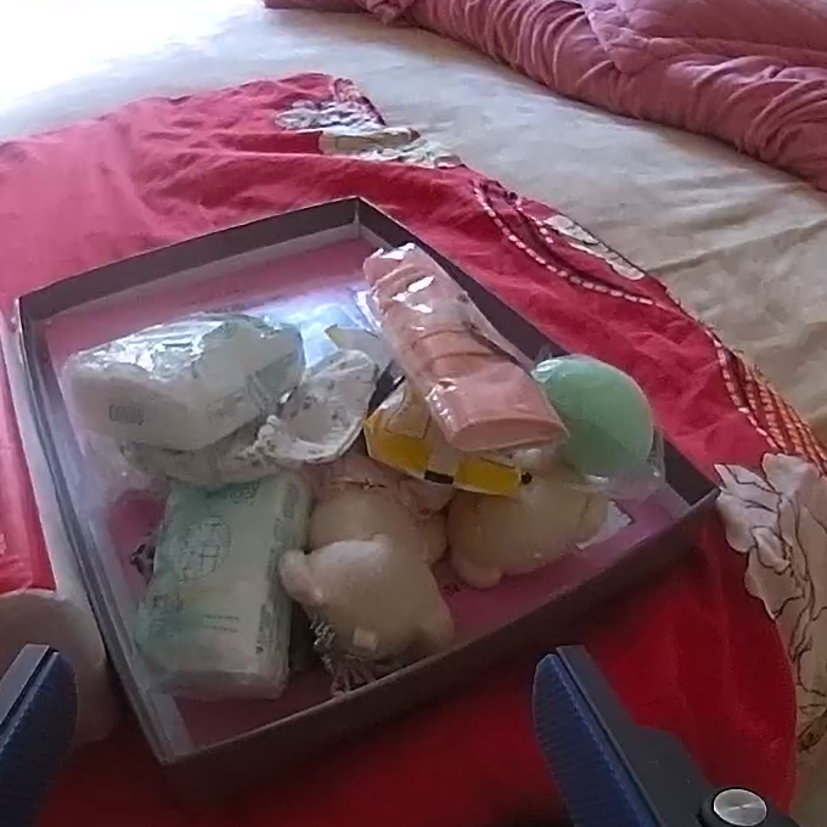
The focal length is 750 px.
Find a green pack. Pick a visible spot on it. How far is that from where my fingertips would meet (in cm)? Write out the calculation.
Where the fingertips would meet: pixel (317, 665), depth ≈ 12.9 cm
Green pack: pixel (225, 588), depth ≈ 22.4 cm
Ahead = object depth − fingertip depth = 22.4 − 12.9 = 9.5 cm
Right of the fingertips ≈ -2.7 cm
Down from the fingertips ≈ 0.3 cm
Straight-line distance = √(ahead² + right² + down²) = √(9.5² + (-2.7)² + 0.3²) = 9.9 cm
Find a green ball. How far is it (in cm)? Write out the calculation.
Position in the image: (596, 411)
Edge pixels: (581, 355), (619, 479)
Apparent size = √((619 − 581)² + (479 − 355)²) = 130 px
Actual size ≈ 4.6 cm
Distance from the camera = focal length × actual size / apparent size = 750 × 4.6 / 130 = 26.5 cm
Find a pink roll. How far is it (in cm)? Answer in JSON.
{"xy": [450, 356], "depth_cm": 23.3}
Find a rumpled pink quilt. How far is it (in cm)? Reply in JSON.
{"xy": [754, 40], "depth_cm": 58.7}
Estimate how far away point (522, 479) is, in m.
0.261
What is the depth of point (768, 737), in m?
0.231
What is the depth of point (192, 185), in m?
0.540
